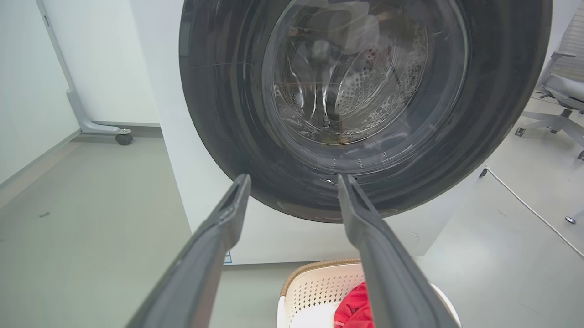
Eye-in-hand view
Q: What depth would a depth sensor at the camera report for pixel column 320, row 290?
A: 50.5cm
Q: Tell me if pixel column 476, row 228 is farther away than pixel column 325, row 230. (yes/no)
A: yes
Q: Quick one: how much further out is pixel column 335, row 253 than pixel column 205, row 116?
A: 28.0cm
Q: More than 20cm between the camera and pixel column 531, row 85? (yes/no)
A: yes
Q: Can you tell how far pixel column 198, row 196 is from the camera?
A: 43.5cm
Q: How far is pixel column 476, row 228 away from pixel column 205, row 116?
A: 97.8cm
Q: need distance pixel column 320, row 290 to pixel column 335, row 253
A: 12.2cm
